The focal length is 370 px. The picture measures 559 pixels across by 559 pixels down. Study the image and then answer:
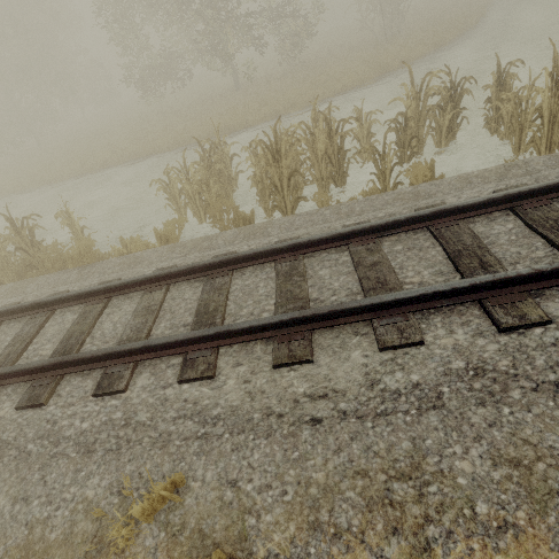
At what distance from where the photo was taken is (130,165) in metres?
17.4

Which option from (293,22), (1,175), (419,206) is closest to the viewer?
(419,206)

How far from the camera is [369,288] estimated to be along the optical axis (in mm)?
4053

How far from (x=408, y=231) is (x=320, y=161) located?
3837 millimetres

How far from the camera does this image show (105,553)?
257 centimetres

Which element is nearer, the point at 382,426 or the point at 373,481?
the point at 373,481

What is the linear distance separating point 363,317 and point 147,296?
3.08 m

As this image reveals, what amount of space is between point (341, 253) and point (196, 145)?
14078mm

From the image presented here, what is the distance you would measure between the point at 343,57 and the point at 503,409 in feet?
79.5

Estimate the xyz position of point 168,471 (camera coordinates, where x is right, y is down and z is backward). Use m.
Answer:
(-0.96, 1.65, -2.98)

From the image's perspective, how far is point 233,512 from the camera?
2.58 metres

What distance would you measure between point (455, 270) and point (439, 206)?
1.44m

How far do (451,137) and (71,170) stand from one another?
59.4 feet

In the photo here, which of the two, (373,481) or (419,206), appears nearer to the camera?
(373,481)

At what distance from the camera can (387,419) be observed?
2.94 meters

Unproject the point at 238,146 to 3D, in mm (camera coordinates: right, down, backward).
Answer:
(-1676, -5214, -14927)

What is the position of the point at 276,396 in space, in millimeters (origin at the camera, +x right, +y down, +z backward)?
(-36, 1059, -3235)

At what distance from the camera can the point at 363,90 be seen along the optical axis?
55.3ft

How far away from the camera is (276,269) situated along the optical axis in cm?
487

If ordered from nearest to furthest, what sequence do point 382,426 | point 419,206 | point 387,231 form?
point 382,426, point 387,231, point 419,206

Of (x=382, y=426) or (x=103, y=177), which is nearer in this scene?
(x=382, y=426)

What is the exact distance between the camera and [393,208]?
572 centimetres

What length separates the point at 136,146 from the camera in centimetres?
1847
